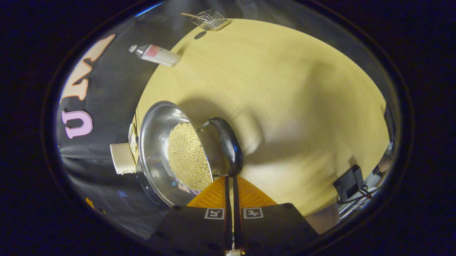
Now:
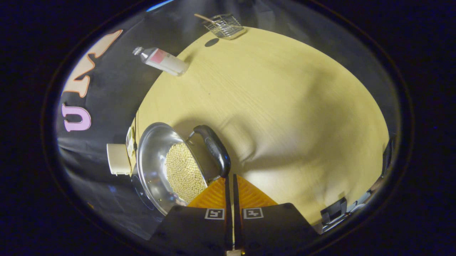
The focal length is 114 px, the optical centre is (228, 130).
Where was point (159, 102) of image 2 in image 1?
[157, 93]
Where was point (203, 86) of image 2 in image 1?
[196, 71]
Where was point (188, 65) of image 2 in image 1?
[181, 56]
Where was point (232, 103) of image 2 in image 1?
[223, 79]
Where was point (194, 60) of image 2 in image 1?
[186, 51]
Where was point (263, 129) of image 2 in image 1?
[253, 96]
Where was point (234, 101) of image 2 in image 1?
[225, 77]
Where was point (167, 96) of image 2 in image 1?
[164, 86]
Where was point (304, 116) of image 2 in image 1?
[289, 80]
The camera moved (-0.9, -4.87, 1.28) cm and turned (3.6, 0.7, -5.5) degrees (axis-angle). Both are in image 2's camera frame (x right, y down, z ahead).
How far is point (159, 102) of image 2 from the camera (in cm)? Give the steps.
Match in image 1: (157, 93)
Lens distortion: too large to triangulate
Depth by eye: about 35.6 cm
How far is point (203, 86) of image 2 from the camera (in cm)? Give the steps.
Match in image 1: (196, 71)
Lens distortion: too large to triangulate
Depth by eye: about 25.3 cm
